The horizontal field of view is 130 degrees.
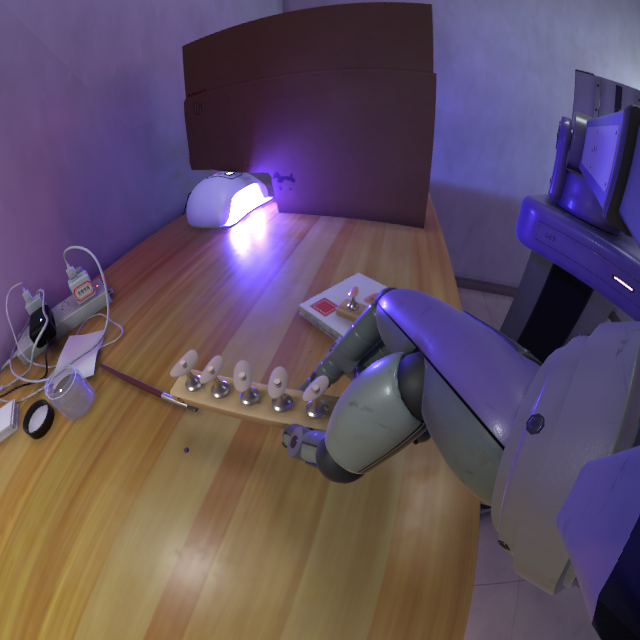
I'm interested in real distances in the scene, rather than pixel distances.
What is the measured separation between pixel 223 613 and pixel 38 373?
0.413m

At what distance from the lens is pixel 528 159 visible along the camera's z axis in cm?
106.2

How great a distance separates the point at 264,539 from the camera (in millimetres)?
159

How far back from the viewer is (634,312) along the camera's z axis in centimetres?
23.7

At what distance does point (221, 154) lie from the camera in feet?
1.945

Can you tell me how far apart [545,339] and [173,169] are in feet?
3.788

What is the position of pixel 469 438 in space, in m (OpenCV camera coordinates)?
(0.034, 0.027, 0.054)

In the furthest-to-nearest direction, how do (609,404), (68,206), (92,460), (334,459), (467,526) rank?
(68,206), (92,460), (467,526), (334,459), (609,404)

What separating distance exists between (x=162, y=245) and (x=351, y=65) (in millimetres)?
555

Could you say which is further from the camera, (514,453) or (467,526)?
(467,526)

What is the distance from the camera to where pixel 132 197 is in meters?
0.550

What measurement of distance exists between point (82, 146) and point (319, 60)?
0.521 m

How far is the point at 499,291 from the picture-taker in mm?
1618

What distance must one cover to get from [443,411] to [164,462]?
0.243 metres

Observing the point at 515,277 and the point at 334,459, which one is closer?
the point at 334,459

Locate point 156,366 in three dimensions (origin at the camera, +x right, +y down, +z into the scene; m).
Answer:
(-0.191, 0.054, 0.290)

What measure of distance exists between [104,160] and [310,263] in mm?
541

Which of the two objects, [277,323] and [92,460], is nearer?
[92,460]

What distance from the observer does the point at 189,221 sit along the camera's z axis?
624 millimetres

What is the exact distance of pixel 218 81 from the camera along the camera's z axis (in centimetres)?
46.3

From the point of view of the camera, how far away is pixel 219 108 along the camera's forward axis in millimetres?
511

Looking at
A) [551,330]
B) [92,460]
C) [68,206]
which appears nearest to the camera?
[92,460]

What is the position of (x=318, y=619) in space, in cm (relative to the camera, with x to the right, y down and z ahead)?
(-0.1, 19.9, 11.2)
